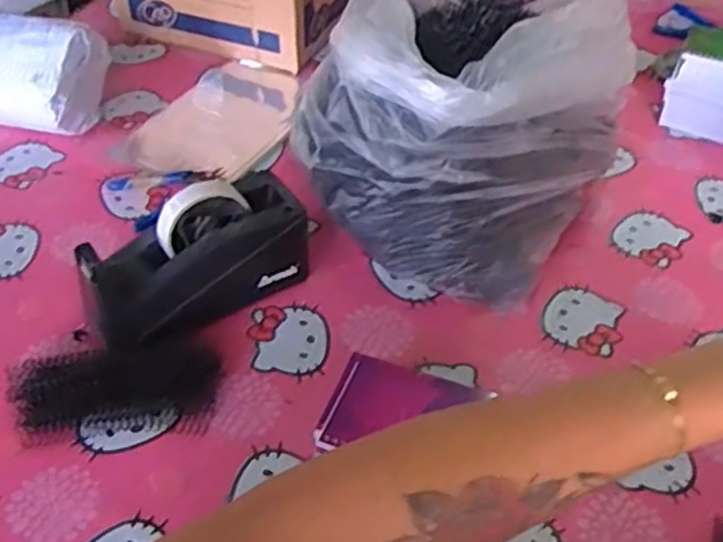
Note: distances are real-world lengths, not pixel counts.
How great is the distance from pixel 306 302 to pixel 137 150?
0.342 m

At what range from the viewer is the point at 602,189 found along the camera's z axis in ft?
2.850

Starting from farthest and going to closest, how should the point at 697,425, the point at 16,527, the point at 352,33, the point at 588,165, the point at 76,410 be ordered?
the point at 588,165 → the point at 352,33 → the point at 76,410 → the point at 16,527 → the point at 697,425

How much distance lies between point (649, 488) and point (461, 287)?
9.65 inches

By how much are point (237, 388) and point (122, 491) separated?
12.6 cm

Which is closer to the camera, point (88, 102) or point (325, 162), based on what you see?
point (325, 162)

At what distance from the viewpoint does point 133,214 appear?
2.726 feet

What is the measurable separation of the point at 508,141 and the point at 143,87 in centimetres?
55.8

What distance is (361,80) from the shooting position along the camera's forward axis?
0.679 m

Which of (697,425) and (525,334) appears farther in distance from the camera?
(525,334)

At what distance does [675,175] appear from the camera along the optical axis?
2.935ft

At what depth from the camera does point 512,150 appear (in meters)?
0.708

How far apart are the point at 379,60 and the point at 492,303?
25.8 centimetres

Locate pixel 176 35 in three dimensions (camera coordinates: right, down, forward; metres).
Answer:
(-0.264, -0.335, 1.084)

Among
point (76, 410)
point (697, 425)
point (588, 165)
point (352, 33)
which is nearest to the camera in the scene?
point (697, 425)

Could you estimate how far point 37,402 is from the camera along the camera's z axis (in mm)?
621

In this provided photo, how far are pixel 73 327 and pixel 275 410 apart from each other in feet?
0.677

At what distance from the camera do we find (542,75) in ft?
2.228

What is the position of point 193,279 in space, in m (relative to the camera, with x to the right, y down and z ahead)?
(-0.148, 0.007, 0.667)

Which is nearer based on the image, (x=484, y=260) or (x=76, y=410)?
(x=76, y=410)

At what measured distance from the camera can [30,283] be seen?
74.5 centimetres

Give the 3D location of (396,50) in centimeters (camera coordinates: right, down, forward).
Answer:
(2.9, -18.3, 63.2)

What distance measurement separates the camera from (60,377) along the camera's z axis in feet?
2.075
